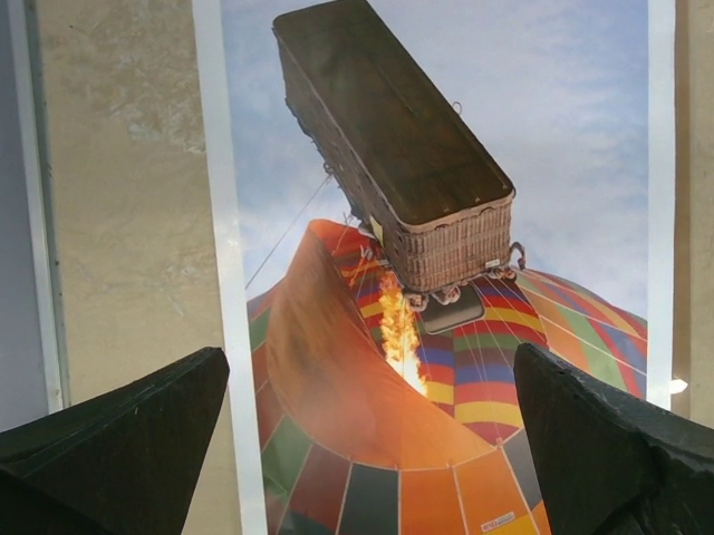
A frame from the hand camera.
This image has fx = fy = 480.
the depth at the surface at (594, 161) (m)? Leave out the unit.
0.299
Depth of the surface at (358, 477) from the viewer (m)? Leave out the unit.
0.330
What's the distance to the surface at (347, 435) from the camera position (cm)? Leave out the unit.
32.8
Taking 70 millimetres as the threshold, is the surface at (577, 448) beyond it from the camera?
yes
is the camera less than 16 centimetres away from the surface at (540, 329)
no
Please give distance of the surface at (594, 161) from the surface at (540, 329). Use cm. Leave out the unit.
11.6
